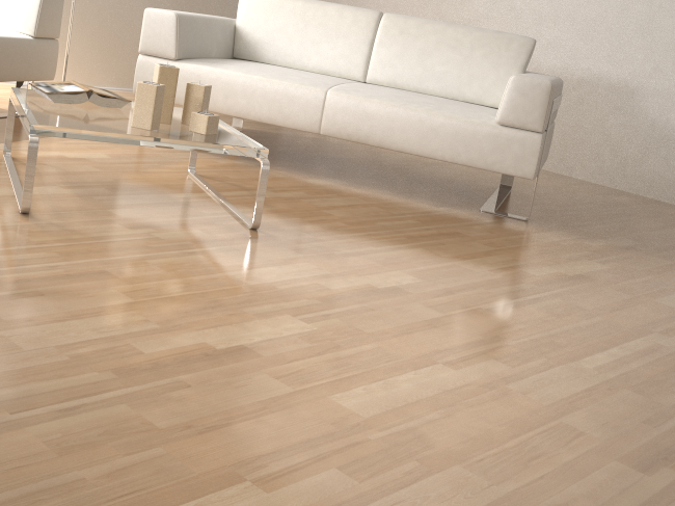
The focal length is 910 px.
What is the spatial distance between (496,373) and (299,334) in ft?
1.39

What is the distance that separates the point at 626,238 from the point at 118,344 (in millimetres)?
2563

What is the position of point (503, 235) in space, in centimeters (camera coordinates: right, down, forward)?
(61, -7, 336)

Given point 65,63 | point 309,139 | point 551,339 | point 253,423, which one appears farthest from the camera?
point 309,139

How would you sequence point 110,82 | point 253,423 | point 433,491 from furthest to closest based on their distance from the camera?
point 110,82 → point 253,423 → point 433,491

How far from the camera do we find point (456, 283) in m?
2.60

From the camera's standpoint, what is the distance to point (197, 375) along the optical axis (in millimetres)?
1672

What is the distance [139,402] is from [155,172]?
1923 millimetres

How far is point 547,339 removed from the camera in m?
2.26

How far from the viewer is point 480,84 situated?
13.5 ft

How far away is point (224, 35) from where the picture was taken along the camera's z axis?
4.29m

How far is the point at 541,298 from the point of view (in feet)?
8.55

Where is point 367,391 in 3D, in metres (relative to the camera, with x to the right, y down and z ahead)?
(0.05, 0.26, 1.75)

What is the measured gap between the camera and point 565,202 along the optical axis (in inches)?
172

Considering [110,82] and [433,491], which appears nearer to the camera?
[433,491]

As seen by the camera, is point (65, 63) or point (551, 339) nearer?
point (551, 339)

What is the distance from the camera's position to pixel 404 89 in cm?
421

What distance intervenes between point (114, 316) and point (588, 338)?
46.2 inches

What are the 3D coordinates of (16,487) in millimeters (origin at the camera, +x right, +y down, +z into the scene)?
(-423, 307, 1223)

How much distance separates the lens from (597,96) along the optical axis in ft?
17.0

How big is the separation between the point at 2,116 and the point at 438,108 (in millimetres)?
1890

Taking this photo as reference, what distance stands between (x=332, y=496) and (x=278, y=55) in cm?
327

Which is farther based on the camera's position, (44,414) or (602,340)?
(602,340)
